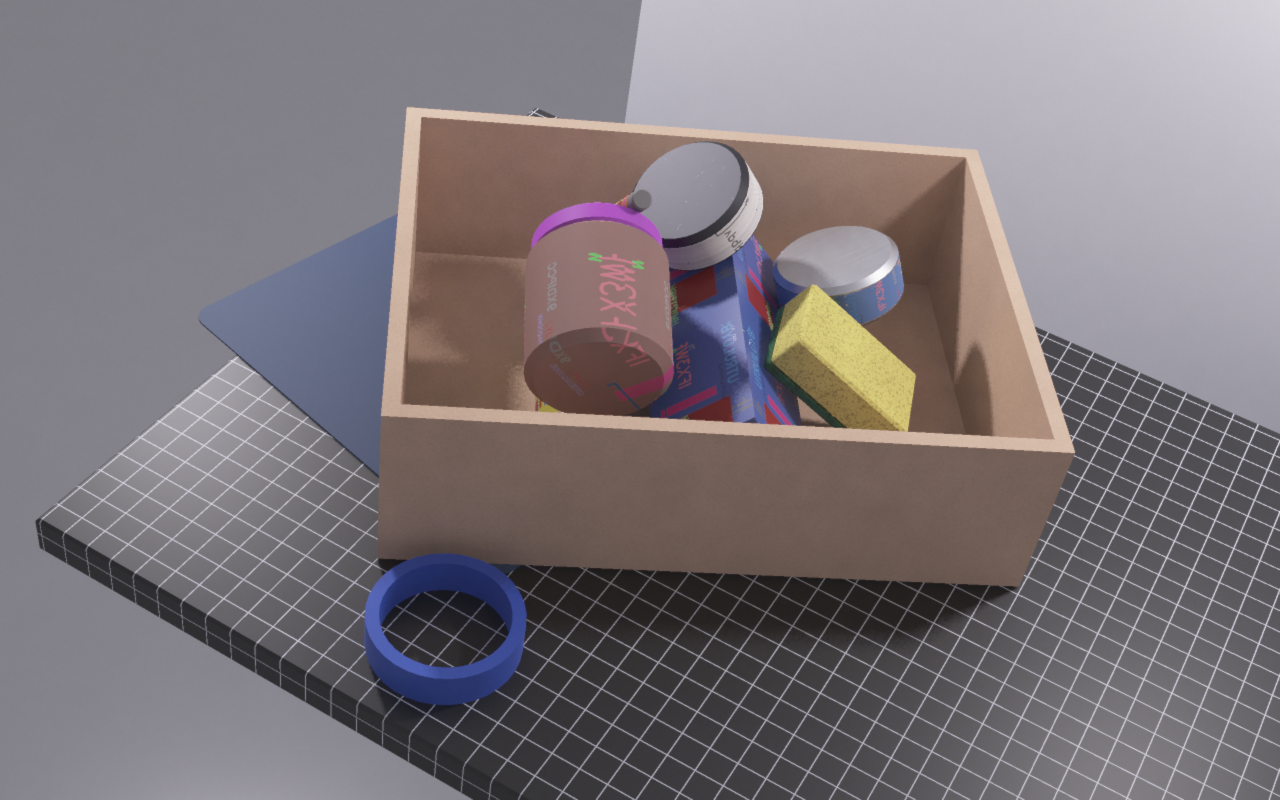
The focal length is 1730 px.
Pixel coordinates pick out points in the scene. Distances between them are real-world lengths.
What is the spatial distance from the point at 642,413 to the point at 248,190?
151.4cm

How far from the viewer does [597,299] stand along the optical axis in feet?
3.315

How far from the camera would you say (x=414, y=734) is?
95.5 centimetres

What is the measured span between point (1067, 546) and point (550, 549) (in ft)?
1.116

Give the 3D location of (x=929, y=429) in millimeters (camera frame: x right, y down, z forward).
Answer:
(197, 20, 1179)

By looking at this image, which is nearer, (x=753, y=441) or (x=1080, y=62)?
(x=753, y=441)

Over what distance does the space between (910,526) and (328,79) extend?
1921 millimetres

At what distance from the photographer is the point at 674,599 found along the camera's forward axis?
1048mm

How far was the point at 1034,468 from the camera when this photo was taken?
1014 millimetres

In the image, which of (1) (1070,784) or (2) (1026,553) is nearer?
(1) (1070,784)

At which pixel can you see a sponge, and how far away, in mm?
[838, 366], 1074 mm

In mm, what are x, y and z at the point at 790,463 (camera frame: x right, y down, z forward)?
(87, 37, 1001)

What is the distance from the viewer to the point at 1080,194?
4.674ft

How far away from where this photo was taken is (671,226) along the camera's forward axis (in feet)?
3.656

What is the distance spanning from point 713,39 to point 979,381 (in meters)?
0.502

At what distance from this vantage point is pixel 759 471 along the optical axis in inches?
39.53

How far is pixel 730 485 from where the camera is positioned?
3.317 feet

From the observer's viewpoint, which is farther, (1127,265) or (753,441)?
(1127,265)
